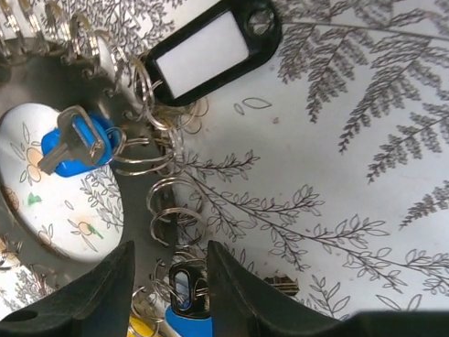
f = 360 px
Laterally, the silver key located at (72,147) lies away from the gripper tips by 4 centimeters to the left.
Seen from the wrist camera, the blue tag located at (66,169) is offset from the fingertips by 5 centimeters to the left.
